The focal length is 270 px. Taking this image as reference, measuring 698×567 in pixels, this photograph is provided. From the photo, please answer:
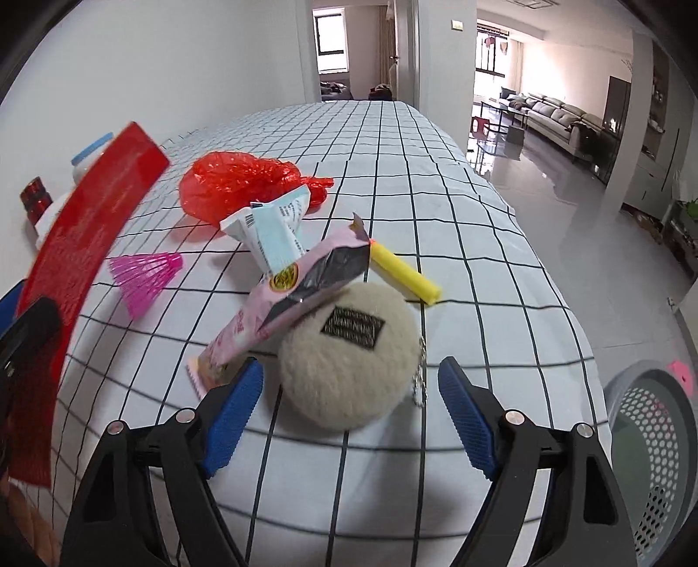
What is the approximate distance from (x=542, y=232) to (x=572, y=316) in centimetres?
175.6

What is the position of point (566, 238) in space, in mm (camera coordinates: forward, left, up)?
(1383, -1509, 415)

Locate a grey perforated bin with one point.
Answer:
[655, 445]

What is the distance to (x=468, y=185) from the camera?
0.272 meters

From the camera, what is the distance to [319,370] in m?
0.102

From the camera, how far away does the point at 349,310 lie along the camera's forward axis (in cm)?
11.6

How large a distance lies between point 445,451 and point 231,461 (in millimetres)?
108

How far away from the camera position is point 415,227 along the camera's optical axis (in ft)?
0.731

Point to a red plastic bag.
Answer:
(244, 183)

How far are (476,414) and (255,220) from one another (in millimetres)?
162

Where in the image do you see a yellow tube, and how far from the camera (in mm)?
[404, 275], 175 mm

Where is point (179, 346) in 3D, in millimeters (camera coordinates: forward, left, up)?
(156, 118, -34)

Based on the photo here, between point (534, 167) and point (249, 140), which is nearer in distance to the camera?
point (249, 140)

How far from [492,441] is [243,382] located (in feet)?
0.291

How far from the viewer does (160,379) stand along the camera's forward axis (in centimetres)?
14.0

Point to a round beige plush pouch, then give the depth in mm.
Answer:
[349,349], 104 mm

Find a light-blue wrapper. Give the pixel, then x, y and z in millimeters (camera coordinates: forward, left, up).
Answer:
[275, 236], at (153, 44, 37)

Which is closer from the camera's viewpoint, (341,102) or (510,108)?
(341,102)

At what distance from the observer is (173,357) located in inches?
5.95

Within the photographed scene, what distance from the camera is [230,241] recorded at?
22.9cm

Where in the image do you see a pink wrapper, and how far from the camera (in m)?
[297,297], 0.105 m

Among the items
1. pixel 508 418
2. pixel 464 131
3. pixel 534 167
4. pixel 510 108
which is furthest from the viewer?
pixel 510 108

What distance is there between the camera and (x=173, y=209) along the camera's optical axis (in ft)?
0.962
